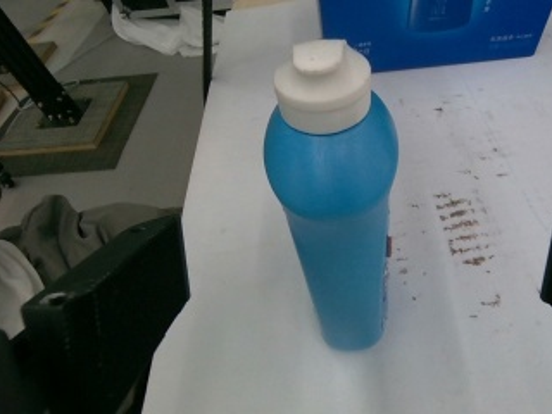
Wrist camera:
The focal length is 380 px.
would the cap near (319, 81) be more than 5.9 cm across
No
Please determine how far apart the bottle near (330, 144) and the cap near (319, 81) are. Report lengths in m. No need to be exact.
approx 0.02 m
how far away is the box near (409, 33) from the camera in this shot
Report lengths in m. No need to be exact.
0.41 m.
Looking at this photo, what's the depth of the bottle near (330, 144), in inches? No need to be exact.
The camera is 5 in from the bottle near (330, 144).
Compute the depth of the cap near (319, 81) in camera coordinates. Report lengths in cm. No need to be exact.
Roughly 11 cm from the viewpoint.
